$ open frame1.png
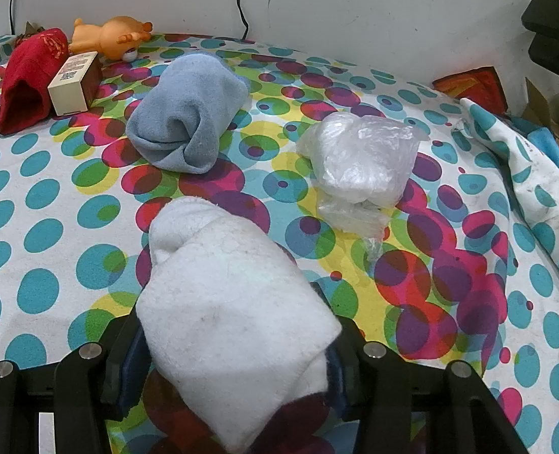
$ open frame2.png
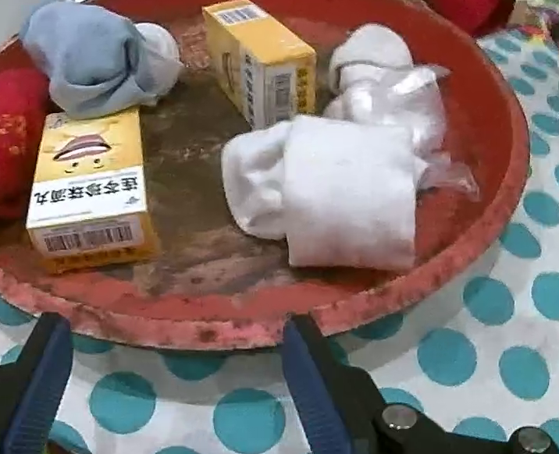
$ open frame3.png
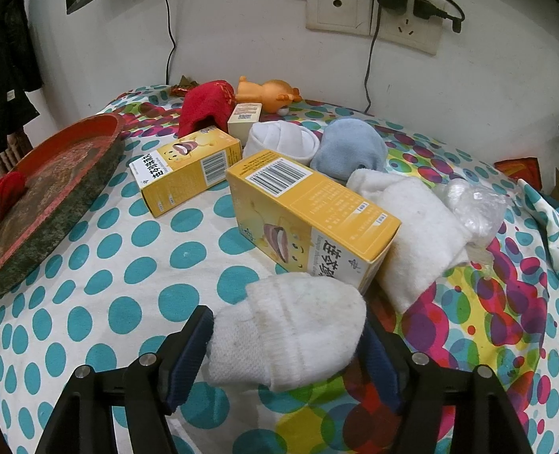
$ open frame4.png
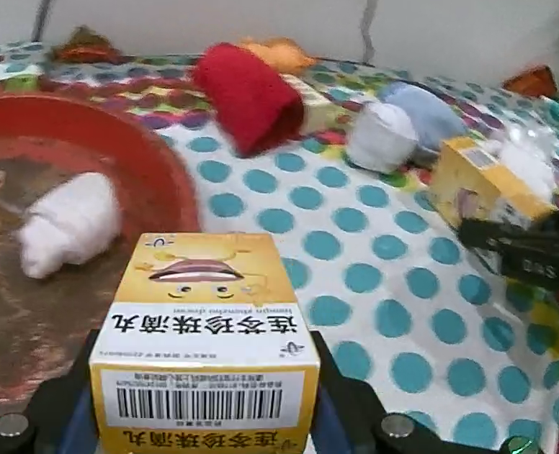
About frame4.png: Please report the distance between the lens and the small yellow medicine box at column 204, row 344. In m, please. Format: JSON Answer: {"estimate_m": 0.098}
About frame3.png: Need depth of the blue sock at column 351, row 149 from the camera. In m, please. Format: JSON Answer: {"estimate_m": 0.157}
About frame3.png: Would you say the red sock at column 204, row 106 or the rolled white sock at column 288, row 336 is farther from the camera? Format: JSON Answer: {"estimate": "red sock"}
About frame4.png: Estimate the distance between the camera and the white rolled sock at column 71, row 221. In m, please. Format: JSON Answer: {"estimate_m": 0.223}
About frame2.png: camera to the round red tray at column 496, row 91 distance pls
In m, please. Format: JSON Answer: {"estimate_m": 0.239}
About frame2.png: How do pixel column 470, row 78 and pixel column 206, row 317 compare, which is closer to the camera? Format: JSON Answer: {"estimate": "pixel column 206, row 317"}
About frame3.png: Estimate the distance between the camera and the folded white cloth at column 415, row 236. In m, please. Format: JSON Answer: {"estimate_m": 0.103}
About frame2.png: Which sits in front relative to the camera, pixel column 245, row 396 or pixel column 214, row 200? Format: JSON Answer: {"estimate": "pixel column 245, row 396"}
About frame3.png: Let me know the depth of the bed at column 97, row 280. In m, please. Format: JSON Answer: {"estimate_m": 0.134}
